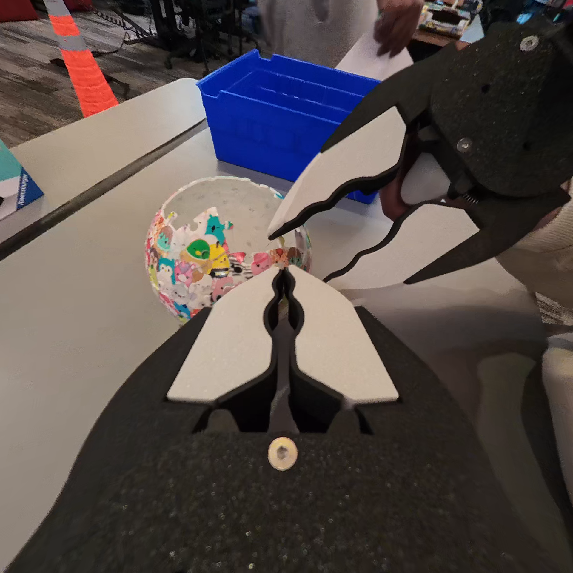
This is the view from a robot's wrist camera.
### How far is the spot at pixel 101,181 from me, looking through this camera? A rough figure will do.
The spot at pixel 101,181 sits about 34 centimeters away.

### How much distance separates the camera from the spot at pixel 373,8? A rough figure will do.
I'd say 60 centimeters.

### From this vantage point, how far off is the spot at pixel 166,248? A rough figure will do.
Its depth is about 14 centimeters.

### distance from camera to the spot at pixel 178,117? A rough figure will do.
That's 46 centimeters.

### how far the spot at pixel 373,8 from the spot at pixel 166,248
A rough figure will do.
Just about 86 centimeters.

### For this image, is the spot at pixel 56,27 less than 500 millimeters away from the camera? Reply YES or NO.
NO

